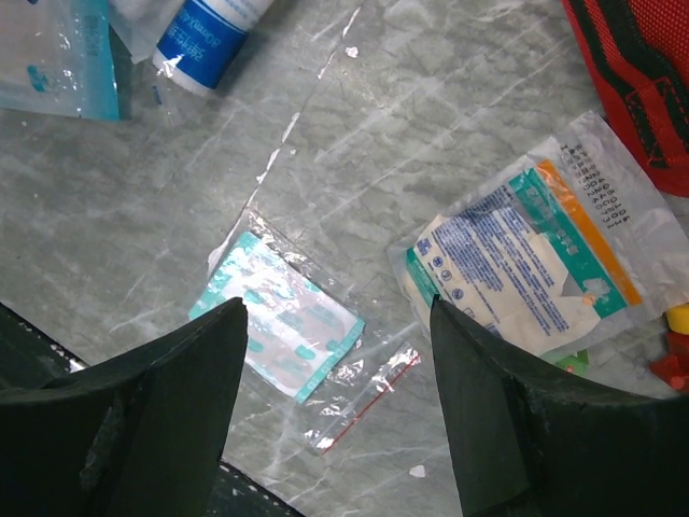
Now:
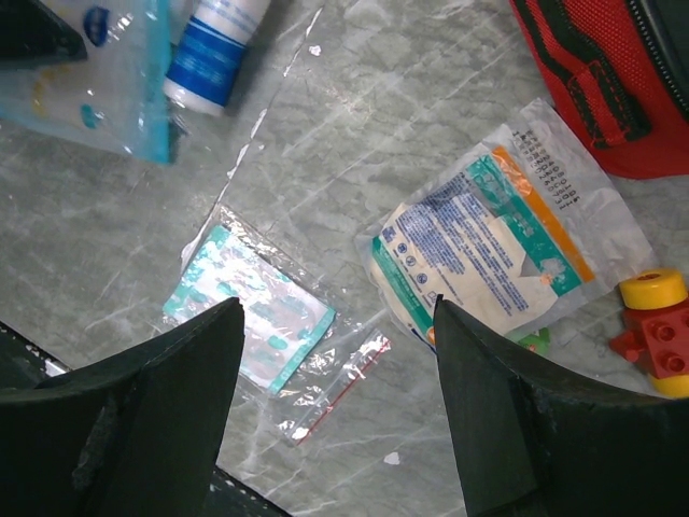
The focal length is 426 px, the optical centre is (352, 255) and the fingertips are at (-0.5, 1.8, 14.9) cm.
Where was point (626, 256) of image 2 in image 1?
[677, 281]
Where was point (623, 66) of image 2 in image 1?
out of view
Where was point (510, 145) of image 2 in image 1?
[558, 160]
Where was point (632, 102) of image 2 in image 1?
out of view
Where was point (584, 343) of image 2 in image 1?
[622, 363]
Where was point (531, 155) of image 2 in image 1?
[579, 171]
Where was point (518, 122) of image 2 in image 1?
[567, 135]
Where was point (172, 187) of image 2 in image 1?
[199, 190]
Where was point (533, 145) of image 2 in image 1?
[582, 160]
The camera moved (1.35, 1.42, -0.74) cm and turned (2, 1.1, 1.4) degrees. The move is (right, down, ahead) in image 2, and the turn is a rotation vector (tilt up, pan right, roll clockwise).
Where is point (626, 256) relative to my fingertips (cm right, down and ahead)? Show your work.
Match in image 1: (677, 281)
Lens distortion: small
With the camera's turn undone = (677, 281) rotated by (-2, -1.1, -1.4) degrees = (666, 288)
Parallax in x = 666 - 626 = 40 px
Pixels from centre = 666 - 352 = 314 px
Depth = (focal length * move right - pixels from centre * move ahead) / parallax = (426 * 1.35 - 314 * (-0.74)) / 40 = (575.1 - (-232.36)) / 40 = 807.46 / 40 = 20.2 cm
Right of the camera = (x - centre x) * depth / focal length = (626 - 352) * 20.2 / 426 = 13.0 cm
Down from the camera = (y - centre y) * depth / focal length = (256 - 255) * 20.2 / 426 = 0.0 cm
Offset = (right, down, depth) - fingertips = (13.0, 0.0, 20.2) - (-0.5, 1.8, 14.9) = (13.5, -1.8, 5.3) cm
Between the fingers? no
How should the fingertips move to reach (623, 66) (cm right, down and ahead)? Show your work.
Match in image 1: out of view, so can't triangulate
Estimated depth ≈ 14.8 cm
Right of the camera ≈ 9.6 cm
Down from the camera ≈ -6.7 cm
Offset = (right, down, depth) - fingertips = (9.6, -6.7, 14.8) - (-0.5, 1.8, 14.9) = (10.1, -8.5, -0.1) cm
Between the fingers? no
